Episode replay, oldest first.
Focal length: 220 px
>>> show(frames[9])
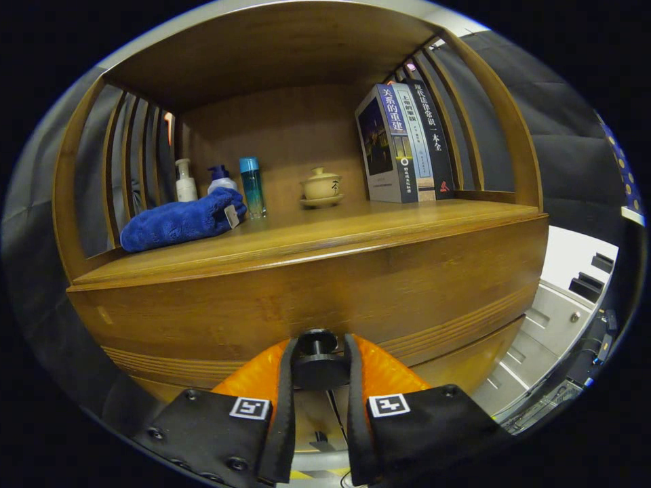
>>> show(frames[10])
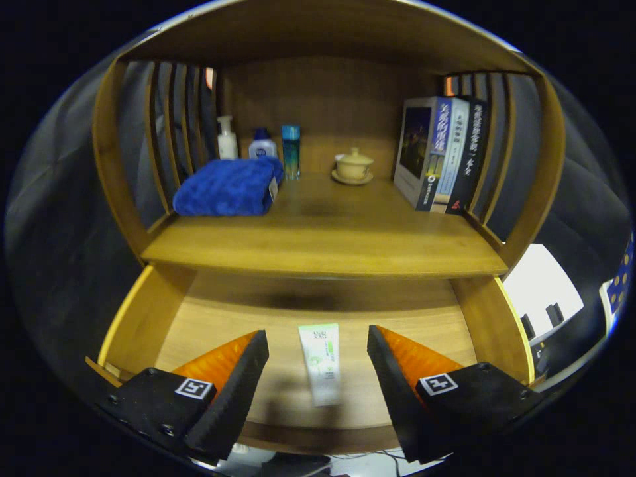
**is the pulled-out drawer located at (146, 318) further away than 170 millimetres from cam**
yep

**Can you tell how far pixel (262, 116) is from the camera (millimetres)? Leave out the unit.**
444

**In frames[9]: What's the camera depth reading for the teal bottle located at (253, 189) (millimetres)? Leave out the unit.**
450

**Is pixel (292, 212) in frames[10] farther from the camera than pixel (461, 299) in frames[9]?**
yep

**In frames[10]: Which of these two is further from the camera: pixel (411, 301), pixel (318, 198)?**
pixel (318, 198)

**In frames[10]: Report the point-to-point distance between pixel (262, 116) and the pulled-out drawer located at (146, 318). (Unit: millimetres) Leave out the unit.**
544

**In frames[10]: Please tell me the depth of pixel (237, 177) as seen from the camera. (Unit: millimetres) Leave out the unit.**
359

